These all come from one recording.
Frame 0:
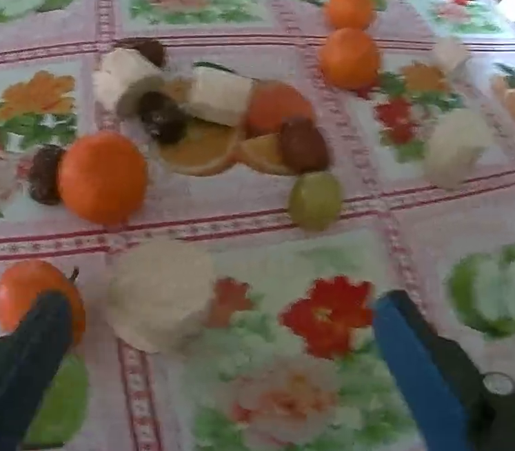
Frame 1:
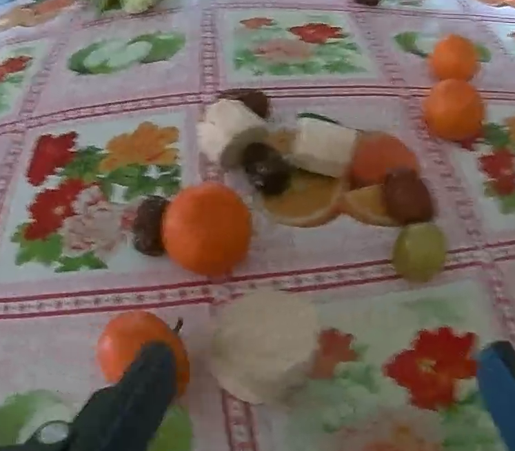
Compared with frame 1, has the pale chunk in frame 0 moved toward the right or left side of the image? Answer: Left
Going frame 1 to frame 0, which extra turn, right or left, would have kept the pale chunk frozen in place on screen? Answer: Left
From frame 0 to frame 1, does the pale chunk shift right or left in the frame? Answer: Right
